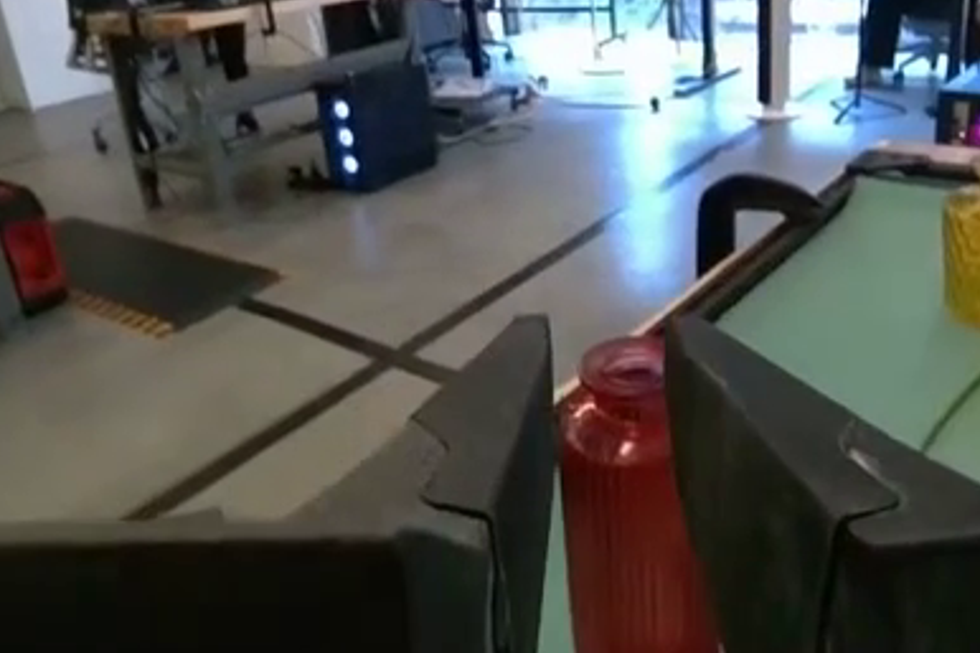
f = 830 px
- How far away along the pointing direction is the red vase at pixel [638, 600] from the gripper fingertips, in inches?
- 4.1 in
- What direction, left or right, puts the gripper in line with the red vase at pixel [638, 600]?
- right
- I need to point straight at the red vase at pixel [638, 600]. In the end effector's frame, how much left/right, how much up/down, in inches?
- 0.9 in right, 5.8 in down
